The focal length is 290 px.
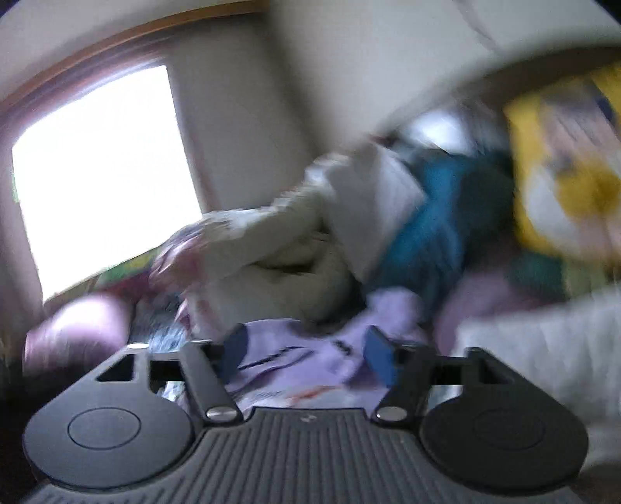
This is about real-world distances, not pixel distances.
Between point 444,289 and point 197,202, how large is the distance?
1.454m

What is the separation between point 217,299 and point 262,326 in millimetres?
379

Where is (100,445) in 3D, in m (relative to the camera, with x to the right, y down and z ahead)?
(-0.041, 0.036, 0.037)

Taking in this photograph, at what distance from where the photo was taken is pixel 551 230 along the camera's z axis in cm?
34.0

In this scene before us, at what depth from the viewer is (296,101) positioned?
167.2 centimetres

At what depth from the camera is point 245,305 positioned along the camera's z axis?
693 mm

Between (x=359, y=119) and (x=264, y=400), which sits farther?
(x=359, y=119)

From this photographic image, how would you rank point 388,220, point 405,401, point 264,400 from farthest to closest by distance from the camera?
point 388,220 > point 264,400 > point 405,401

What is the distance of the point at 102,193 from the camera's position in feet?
4.623

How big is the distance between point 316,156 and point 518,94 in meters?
1.405

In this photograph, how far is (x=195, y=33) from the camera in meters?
1.409

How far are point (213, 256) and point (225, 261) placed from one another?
32 mm

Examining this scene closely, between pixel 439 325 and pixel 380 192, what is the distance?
35.3cm

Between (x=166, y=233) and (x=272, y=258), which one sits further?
(x=166, y=233)

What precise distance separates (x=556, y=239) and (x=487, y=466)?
1.548ft

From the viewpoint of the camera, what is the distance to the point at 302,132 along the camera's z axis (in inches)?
68.39

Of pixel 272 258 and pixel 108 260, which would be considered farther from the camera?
pixel 108 260

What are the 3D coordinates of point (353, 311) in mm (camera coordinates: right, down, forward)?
(119, 133, 762)

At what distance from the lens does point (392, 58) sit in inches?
33.35

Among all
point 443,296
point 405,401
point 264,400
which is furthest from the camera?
point 443,296

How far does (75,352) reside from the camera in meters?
0.889

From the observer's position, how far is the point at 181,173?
5.225ft

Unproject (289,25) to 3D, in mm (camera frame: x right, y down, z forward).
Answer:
(-112, -1388, 1288)
